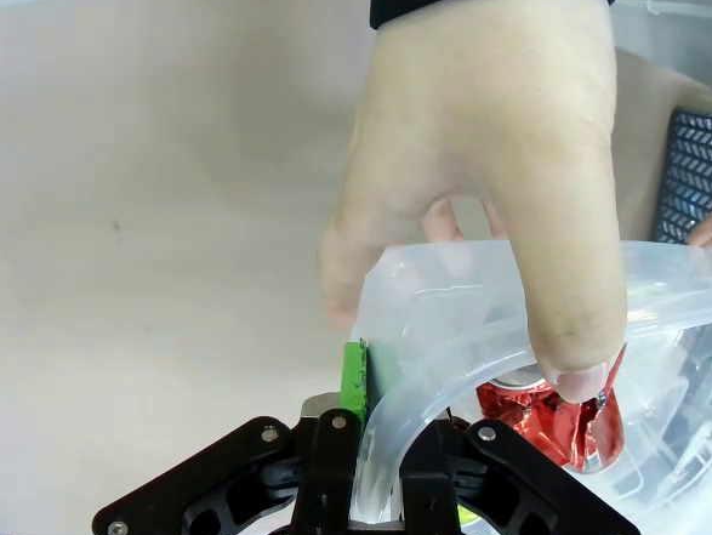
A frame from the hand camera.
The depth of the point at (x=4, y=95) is 21.8 centimetres.
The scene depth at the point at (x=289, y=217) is 32.6 centimetres.
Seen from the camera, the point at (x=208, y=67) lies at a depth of 26.1 centimetres.
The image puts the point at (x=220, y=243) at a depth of 31.8 centimetres.
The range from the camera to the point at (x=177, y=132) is 27.4 centimetres.
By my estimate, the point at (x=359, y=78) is 29.6 centimetres from the camera.
